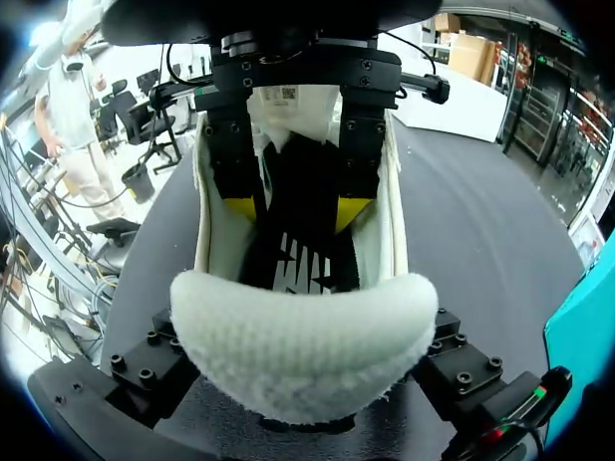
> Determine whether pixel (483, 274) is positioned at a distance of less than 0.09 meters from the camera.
Nope.
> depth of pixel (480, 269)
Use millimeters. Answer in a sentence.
Seen from the camera, pixel (480, 269) lies at a depth of 142 millimeters.
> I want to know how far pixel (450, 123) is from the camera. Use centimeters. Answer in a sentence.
Pixel (450, 123) lies at roughly 33.4 centimeters from the camera.
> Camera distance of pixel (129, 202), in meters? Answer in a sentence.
In camera coordinates, pixel (129, 202) has a depth of 1.298 meters.
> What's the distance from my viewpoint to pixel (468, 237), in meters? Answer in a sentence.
The camera is separated from pixel (468, 237) by 0.166 meters.
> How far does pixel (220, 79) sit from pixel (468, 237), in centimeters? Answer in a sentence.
A string stretched from pixel (468, 237) to pixel (220, 79) would measure 23.5 centimeters.
